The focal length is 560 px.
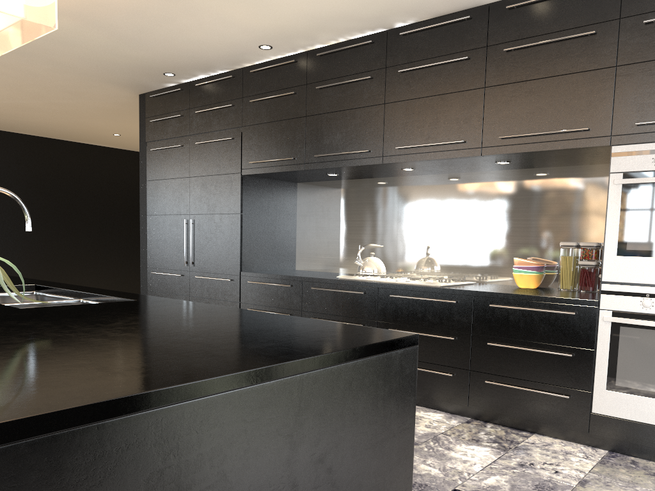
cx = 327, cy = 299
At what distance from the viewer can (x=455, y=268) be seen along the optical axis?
14.2ft

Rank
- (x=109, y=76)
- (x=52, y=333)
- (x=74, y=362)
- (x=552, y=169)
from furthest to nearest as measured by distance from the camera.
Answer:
(x=109, y=76), (x=552, y=169), (x=52, y=333), (x=74, y=362)

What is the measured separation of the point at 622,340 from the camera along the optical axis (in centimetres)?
297

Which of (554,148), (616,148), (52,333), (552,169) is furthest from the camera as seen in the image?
(552,169)

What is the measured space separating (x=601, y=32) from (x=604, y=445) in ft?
7.19

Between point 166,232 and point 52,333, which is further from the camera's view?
point 166,232

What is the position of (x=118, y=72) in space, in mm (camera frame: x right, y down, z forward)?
(-1837, -1992, 4952)

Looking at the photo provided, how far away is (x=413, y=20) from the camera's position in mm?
3626

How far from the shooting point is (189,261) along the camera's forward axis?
17.4 feet

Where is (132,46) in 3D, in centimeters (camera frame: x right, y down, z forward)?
(-147, -191, 427)

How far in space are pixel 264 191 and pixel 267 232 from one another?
0.36 meters

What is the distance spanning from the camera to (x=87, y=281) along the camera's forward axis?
9029mm

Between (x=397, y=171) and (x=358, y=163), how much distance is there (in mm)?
415

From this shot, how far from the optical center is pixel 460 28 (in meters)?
3.43

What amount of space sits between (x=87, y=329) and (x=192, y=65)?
3.84 m

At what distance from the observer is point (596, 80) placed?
2970mm

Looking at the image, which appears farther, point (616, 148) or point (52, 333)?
point (616, 148)

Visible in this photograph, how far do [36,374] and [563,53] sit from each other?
123 inches

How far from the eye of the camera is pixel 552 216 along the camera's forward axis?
3.83 metres

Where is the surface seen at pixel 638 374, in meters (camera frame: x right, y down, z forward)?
(1.61, 0.39, 2.93)

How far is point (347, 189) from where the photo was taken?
492cm

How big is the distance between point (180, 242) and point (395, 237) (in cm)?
209
